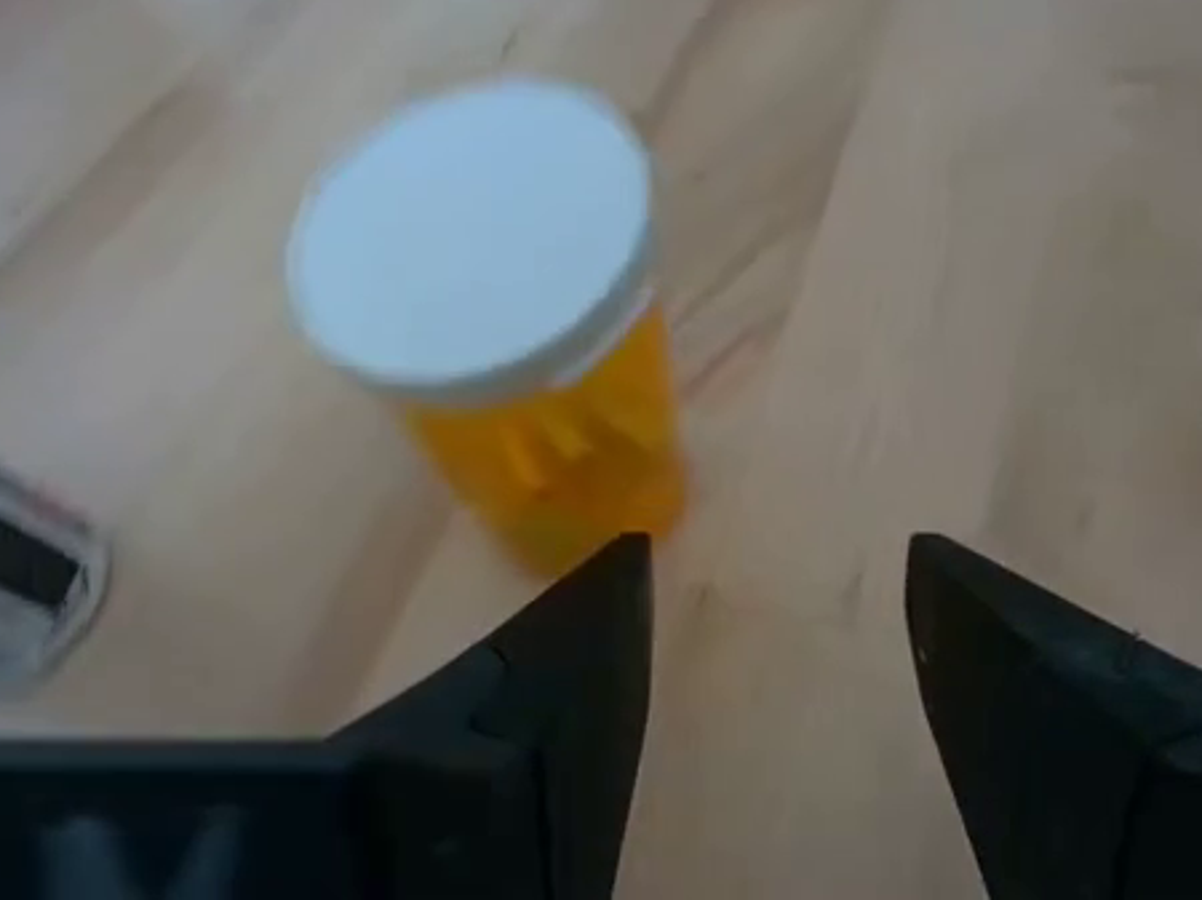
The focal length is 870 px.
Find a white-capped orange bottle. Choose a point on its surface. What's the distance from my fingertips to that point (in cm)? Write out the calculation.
Where the fingertips would meet: pixel (791, 578), depth: about 11.0 cm
White-capped orange bottle: pixel (471, 241), depth: about 9.9 cm
Ahead = object depth - fingertip depth = 9.9 - 11.0 = -1.1 cm
Right of the fingertips: about -3.8 cm
Down from the fingertips: about -4.0 cm
Total distance = sqrt(ahead^2 + right^2 + down^2) = sqrt((-1.1)^2 + (-3.8)^2 + (-4.0)^2) = 5.6 cm
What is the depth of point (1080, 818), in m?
0.07
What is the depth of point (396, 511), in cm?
16.5
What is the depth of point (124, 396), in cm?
18.4
